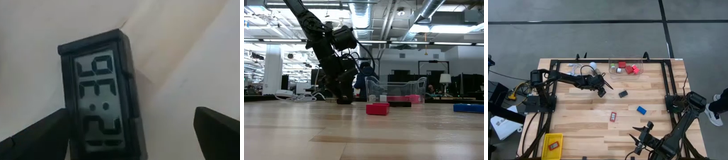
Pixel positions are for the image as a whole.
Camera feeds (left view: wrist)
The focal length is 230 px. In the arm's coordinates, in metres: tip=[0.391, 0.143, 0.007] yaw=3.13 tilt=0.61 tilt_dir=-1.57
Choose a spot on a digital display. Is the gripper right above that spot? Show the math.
Digital display: pixel (102, 101)
Where the gripper would land: (136, 117)
Error right in the picture ~ -0.016 m
Error up in the picture ~ 0.008 m
Picture right, in the arm's axes = (cos(yaw), sin(yaw)) = (cos(3.13), sin(3.13)) = (-1.000, 0.012)
Picture up, in the arm's axes = (-sin(yaw), cos(yaw)) = (-0.012, -1.000)
Move = error right * picture right + error up * picture up = -0.016 * (-1.000, 0.012) + 0.008 * (-0.012, -1.000) = (0.016, -0.008) m
Goal = tip + move = (0.391, 0.143) + (0.016, -0.008) = (0.407, 0.135) m
Distance to move = sqrt(0.016**2 + (-0.008)**2) = 0.018 m
Lined up (within 0.02 m)? 0.018 < 0.02, so yes
